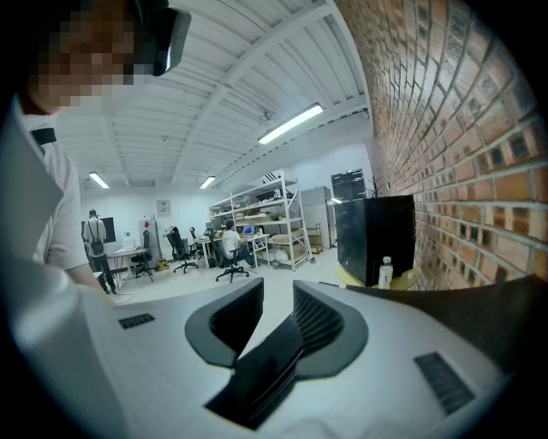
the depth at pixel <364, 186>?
Approximately 10 ft
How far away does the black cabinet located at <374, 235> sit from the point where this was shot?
Approximately 2 ft
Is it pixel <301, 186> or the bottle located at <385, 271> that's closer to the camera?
The bottle located at <385, 271>
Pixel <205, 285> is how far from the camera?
Approximately 7 ft
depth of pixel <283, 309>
Approximately 5 ft
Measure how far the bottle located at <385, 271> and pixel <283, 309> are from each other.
Approximately 5 ft
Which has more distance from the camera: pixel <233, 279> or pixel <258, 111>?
Pixel <233, 279>
